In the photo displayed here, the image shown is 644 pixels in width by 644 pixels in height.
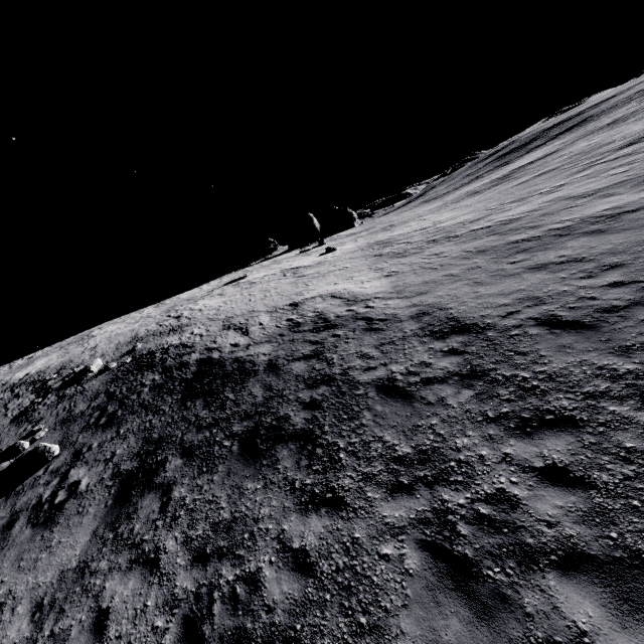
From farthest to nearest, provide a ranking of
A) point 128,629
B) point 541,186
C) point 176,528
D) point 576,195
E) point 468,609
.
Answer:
point 541,186, point 576,195, point 176,528, point 128,629, point 468,609

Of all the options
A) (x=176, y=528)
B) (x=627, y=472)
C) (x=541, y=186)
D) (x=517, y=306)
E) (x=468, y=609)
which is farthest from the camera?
(x=541, y=186)

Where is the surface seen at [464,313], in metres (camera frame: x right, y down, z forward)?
(4.40, -0.26, 9.95)

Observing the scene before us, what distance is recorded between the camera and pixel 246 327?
1808 centimetres

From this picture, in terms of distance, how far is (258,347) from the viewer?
48.8ft

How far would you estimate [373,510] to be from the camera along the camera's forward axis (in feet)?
17.7

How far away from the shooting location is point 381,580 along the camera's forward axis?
14.5ft

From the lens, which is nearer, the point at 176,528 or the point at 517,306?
the point at 176,528

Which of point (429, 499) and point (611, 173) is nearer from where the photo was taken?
point (429, 499)

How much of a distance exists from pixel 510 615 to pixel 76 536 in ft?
33.0

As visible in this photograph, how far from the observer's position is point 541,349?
6.97 meters

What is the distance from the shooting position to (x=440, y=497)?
16.6 feet

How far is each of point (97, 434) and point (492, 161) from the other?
8492cm

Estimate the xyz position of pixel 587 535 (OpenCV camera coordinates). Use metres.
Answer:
(3.14, 2.54, 3.82)

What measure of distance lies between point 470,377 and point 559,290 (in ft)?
13.2

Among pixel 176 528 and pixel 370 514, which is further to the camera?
pixel 176 528

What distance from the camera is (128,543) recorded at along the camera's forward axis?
743 centimetres

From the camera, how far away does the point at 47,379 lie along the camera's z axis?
21.4m

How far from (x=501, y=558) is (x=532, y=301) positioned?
22.7 feet

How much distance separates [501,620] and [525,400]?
3530 millimetres

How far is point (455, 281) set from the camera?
12.7m

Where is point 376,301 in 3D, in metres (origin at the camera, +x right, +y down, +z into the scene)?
(2.45, -0.92, 14.41)

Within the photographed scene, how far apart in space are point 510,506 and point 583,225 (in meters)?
11.9
